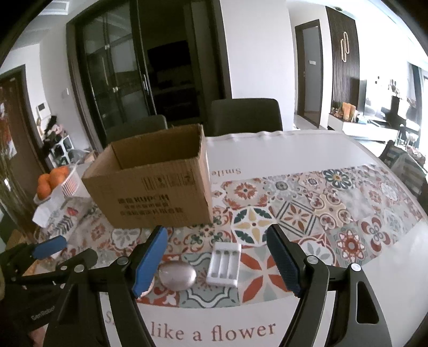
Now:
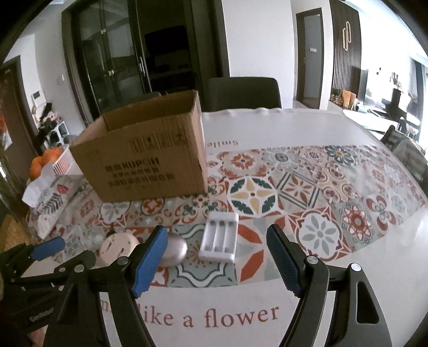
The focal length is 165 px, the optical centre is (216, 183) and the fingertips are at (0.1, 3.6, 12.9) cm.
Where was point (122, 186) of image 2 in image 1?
[133, 216]
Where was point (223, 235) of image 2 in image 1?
[227, 263]
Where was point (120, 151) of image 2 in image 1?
[132, 187]
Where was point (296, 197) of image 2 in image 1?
[294, 226]
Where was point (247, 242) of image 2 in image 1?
[248, 268]
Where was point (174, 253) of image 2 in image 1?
[184, 279]
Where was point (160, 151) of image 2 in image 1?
[170, 189]
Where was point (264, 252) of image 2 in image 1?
[263, 277]
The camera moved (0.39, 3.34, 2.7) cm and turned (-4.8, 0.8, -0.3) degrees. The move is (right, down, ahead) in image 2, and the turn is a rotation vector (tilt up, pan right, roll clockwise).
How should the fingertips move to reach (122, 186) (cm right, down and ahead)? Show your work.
Match in image 1: (133, 216)
Lens distortion: too large to triangulate
Estimated depth: about 26.3 cm
Right of the camera: about -16.9 cm
Down from the camera: about 0.5 cm
From the fingertips = (right, down, depth) - fingertips = (-16.9, 0.5, 26.3) - (0.1, 3.6, 12.9) = (-17.0, -3.1, 13.4) cm
Would the fingertips close on that exact spot? no
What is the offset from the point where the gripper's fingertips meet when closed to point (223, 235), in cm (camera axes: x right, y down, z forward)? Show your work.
Match in image 1: (227, 263)
Lens distortion: too large to triangulate
Estimated depth: about 22.2 cm
Right of the camera: about 0.9 cm
Down from the camera: about 7.2 cm
From the fingertips = (right, down, depth) - fingertips = (0.9, 7.2, 22.2) - (0.1, 3.6, 12.9) = (0.8, 3.6, 9.3) cm
Would the fingertips close on that exact spot? no
